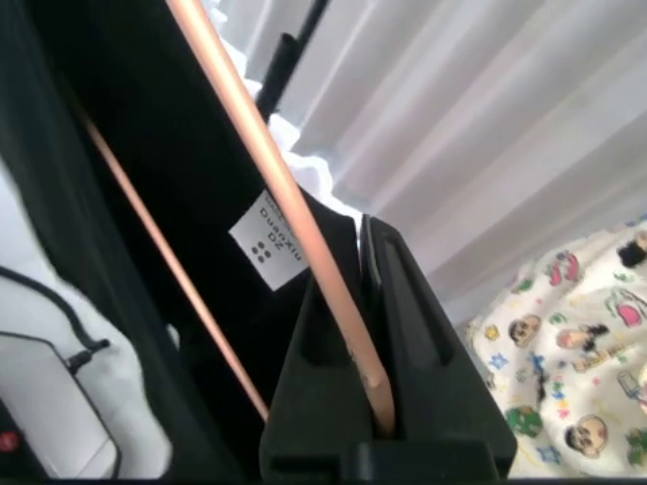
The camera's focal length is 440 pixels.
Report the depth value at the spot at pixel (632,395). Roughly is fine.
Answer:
0.45 metres
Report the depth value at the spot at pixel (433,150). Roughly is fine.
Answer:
1.23 metres
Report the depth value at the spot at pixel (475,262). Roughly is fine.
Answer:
1.27 metres
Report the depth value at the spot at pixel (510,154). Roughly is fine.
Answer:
1.06 metres
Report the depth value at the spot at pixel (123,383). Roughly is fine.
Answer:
1.04 metres
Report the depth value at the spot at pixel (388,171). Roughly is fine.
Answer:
1.38 metres
